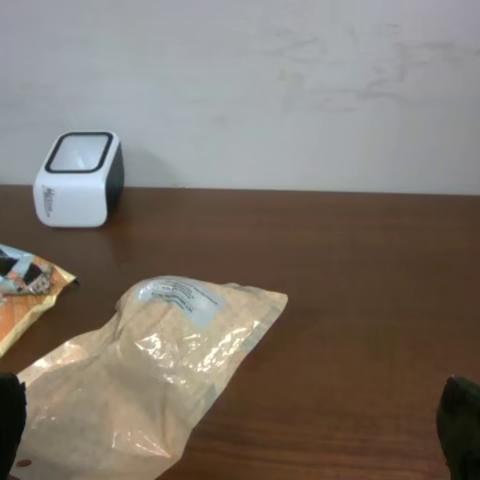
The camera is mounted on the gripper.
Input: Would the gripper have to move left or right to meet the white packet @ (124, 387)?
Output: That's left.
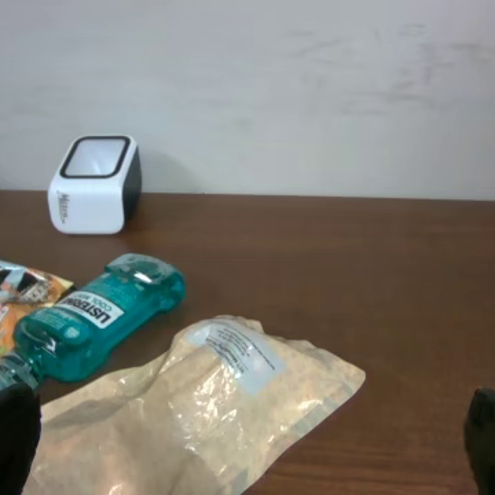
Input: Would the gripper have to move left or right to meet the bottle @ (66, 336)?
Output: That's left.
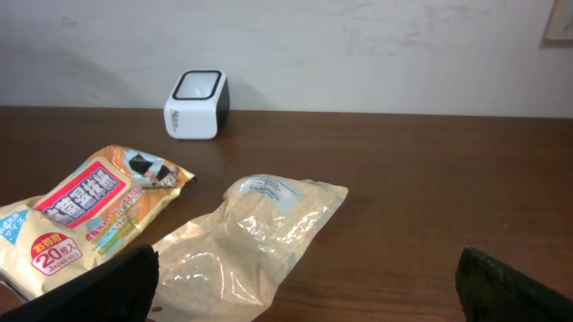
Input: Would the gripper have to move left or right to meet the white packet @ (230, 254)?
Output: That's left.
